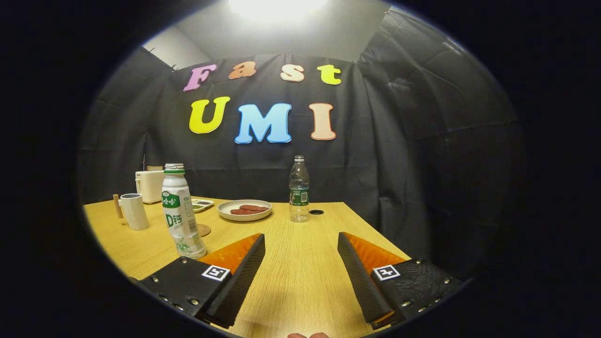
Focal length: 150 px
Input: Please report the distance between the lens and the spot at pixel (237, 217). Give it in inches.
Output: about 16.7 inches
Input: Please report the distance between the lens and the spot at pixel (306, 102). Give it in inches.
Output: about 35.6 inches
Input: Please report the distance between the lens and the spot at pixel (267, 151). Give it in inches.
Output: about 34.2 inches
